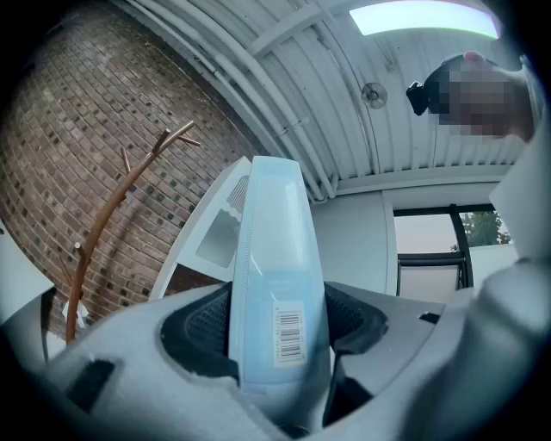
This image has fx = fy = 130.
the depth at the pack at [274, 283]? Report lengths in centimetres. Return JSON.
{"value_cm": 8.1}
So how far away from us is the point at [333, 252] in this picture? Report lengths in centimetres. Return JSON.
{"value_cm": 139.5}
Please tell me the depth of the point at [366, 276] as seen from the camera. Report lengths in centimetres. Return JSON.
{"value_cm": 103.8}
Can you tell me which is farther away, the point at [261, 312] or the point at [363, 145]? Return JSON.
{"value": "point at [363, 145]"}
Which has more distance from the camera: the point at [394, 189] or the point at [166, 255]? Return JSON.
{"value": "point at [394, 189]"}
What's the range from the camera to the point at [185, 277]? Report lengths in centimetres. Return JSON.
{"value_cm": 68.1}
How far is the pack at [274, 283] from the point at [363, 145]? Report lengths in centimetres. Return JSON.
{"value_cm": 177.2}
